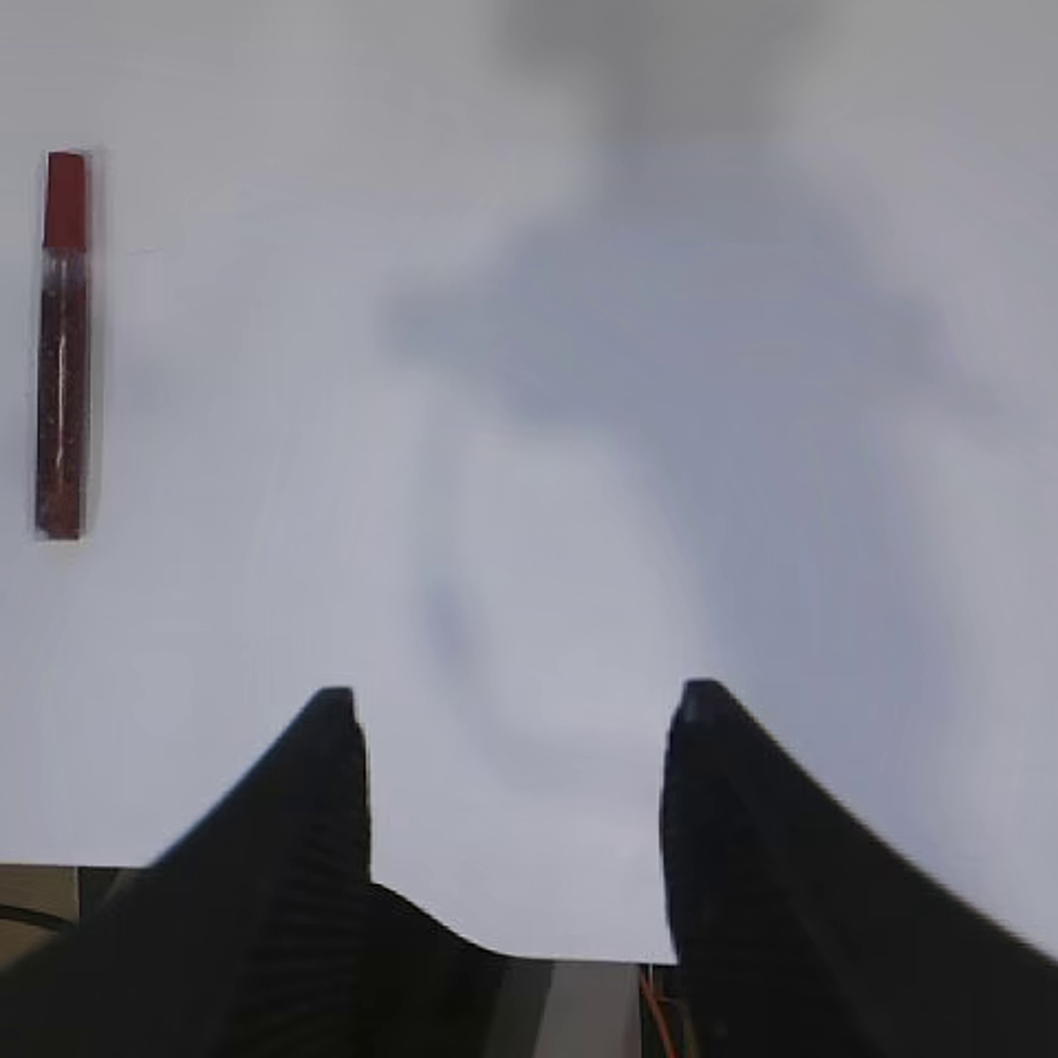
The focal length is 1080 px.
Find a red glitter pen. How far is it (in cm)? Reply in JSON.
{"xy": [62, 384], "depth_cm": 36.3}
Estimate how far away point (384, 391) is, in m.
0.361
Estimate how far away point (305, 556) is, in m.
0.364
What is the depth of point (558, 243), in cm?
35.5
